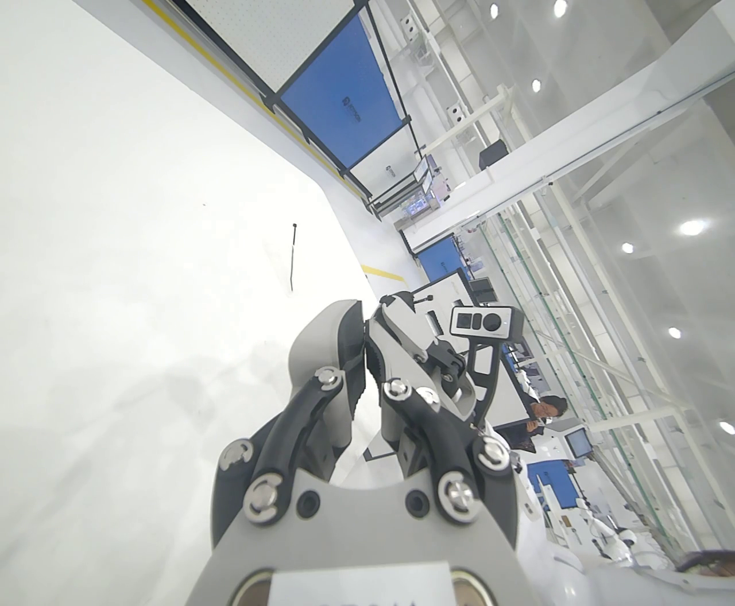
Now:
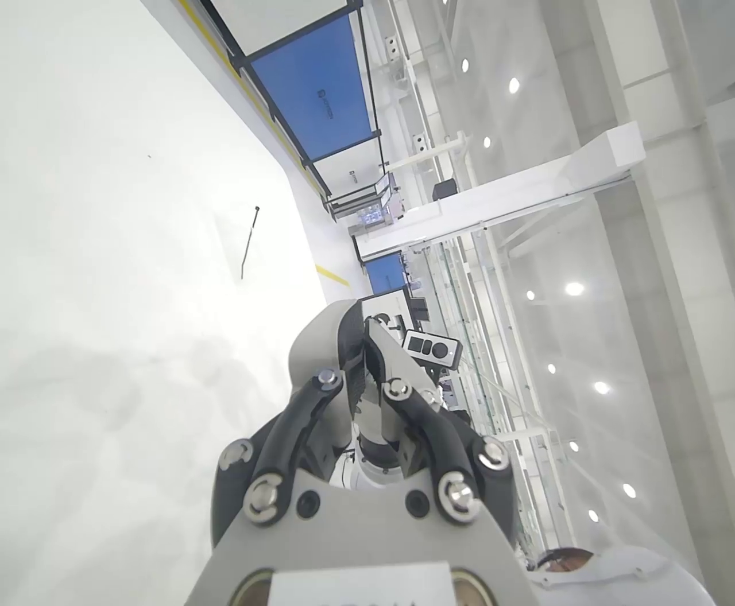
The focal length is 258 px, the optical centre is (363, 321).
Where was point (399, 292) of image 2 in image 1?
[454, 276]
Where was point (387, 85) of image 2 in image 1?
[410, 67]
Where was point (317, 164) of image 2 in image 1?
[353, 170]
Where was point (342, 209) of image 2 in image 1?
[385, 207]
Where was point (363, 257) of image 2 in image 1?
[414, 249]
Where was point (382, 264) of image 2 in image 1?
[435, 251]
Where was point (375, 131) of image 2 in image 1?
[405, 118]
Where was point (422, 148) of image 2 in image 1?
[460, 118]
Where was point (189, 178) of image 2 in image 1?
[235, 215]
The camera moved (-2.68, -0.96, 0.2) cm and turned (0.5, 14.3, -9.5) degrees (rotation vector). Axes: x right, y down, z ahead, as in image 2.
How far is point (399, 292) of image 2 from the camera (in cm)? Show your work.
Match in image 1: (454, 276)
Lens distortion: small
Corrected for the turn = (454, 276) rotated by (-0.5, -14.3, 9.5) degrees = (392, 290)
Parallax in x = 392 − 399 = -7 px, too small to triangulate
Estimated depth ≈ 123.6 cm
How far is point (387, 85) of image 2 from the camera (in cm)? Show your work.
Match in image 1: (410, 67)
Lens distortion: small
Corrected for the turn = (410, 67) rotated by (-0.5, -14.3, 9.5) degrees = (385, 85)
Parallax in x = 385 − 387 = -2 px, too small to triangulate
Estimated depth ≈ 402.1 cm
